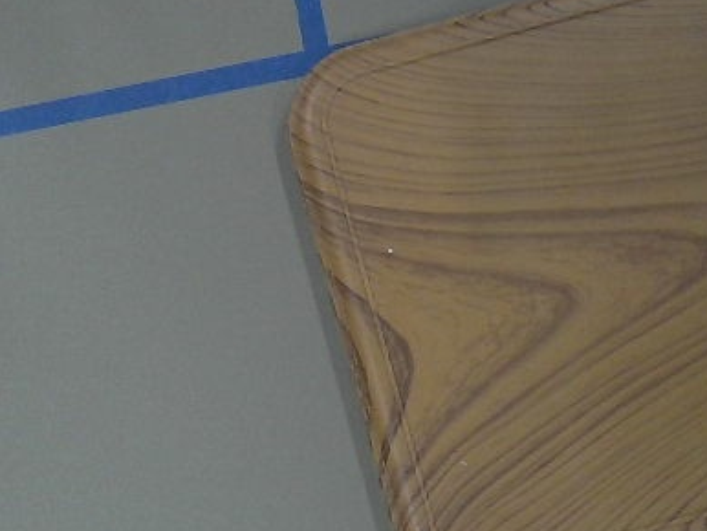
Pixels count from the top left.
1. Find out if the point at [217, 378] is farther than 10 centimetres from the camera
A. Yes
B. No
A
2. what is distance of the point at [112, 348] to the camera
A. 67.0 centimetres
B. 32.7 centimetres
C. 95.8 centimetres
D. 46.8 centimetres
B
3. How far does the point at [433, 453] lie from the point of view of this shot?
A. 11.2 centimetres
B. 18.9 centimetres
C. 6.6 centimetres
D. 31.9 centimetres
D
4. is the point at [189, 26] further away than 80 centimetres from cam
A. No
B. Yes
A
